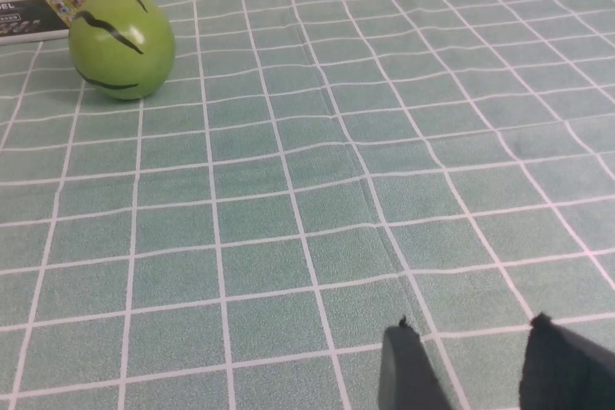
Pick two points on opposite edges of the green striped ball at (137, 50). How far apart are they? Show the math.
True span ≈ 7.6 cm
Edge pixels: (69, 50), (175, 50)
Span in the image = 175 − 69 = 106 px
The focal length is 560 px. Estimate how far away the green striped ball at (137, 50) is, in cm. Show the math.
Depth = focal length × true span ÷ span in the image = 560 × 7.6 ÷ 106 = 40.2 cm
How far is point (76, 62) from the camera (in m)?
0.412
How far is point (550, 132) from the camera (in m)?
0.375
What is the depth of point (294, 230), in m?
0.323
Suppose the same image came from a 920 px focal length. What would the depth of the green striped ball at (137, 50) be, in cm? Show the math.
Depth = focal length × true span ÷ span in the image = 920 × 7.6 ÷ 106 = 66.0 cm
